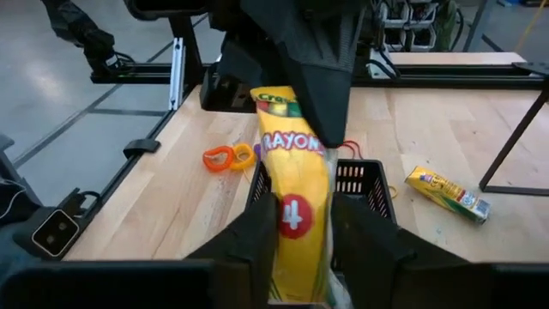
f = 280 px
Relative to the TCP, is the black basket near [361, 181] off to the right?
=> yes
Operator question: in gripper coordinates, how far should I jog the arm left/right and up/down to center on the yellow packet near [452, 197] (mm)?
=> right by 202 mm, down by 109 mm
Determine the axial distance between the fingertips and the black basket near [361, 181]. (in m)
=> approx. 0.229 m
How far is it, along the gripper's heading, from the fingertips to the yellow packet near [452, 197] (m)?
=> approx. 0.198 m
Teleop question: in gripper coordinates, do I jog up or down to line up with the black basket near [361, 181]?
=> down
